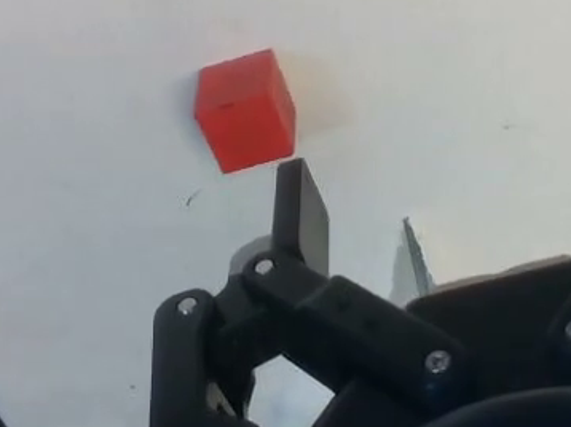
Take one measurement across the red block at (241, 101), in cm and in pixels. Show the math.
True span: about 6.9 cm
Endpoints: (229, 59), (260, 164)
Span in the image = sqrt((260 - 229)^2 + (164 - 59)^2) = 109 px
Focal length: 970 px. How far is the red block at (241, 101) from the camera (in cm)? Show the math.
Distance = focal length * true span / span in the image = 970 * 6.9 / 109 = 61.4 cm
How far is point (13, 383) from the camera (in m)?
0.815
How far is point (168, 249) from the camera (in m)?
0.720
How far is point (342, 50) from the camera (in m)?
0.612
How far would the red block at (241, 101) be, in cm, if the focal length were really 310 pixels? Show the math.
Distance = focal length * true span / span in the image = 310 * 6.9 / 109 = 19.6 cm
